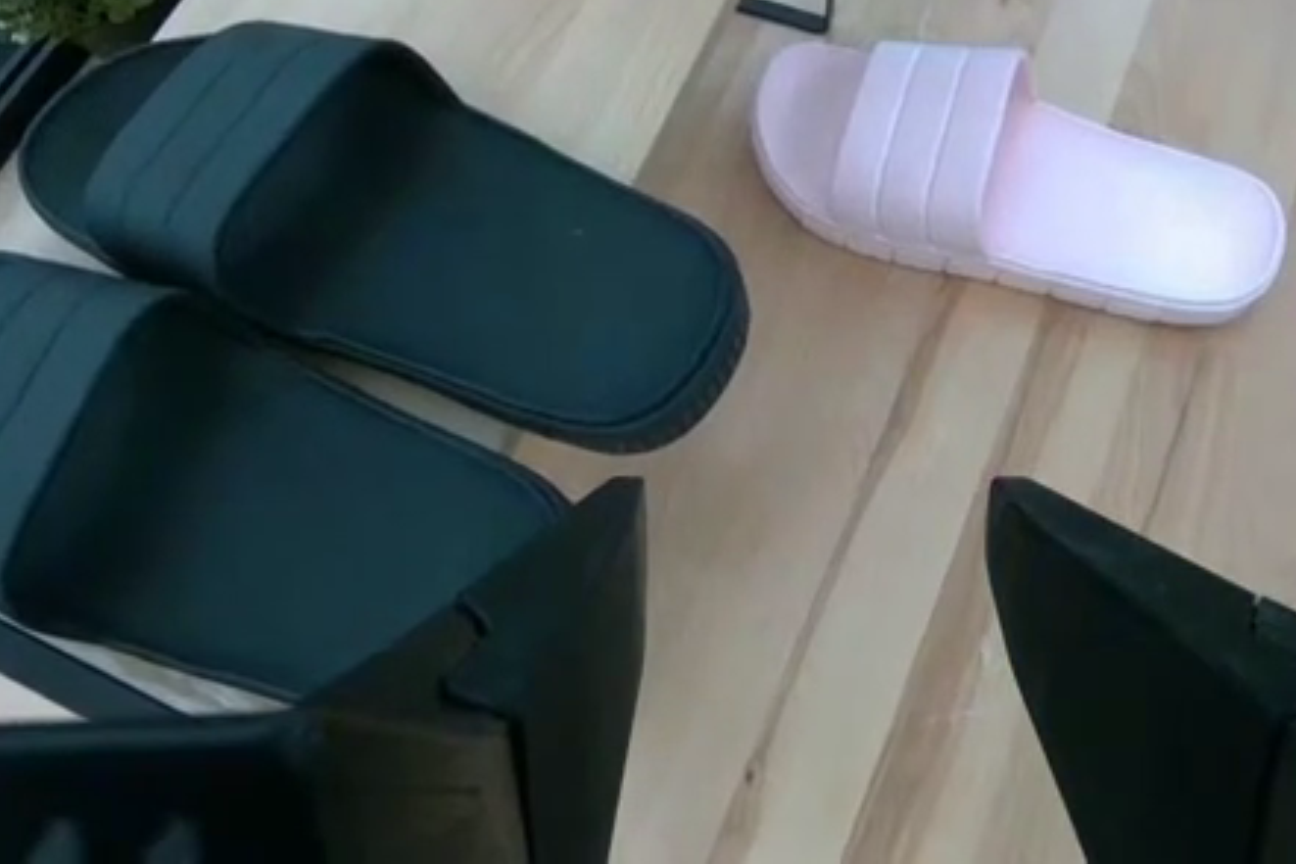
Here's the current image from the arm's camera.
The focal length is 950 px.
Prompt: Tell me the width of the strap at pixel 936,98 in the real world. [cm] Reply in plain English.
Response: The estimated width of the strap at pixel 936,98 is 6.8 cm.

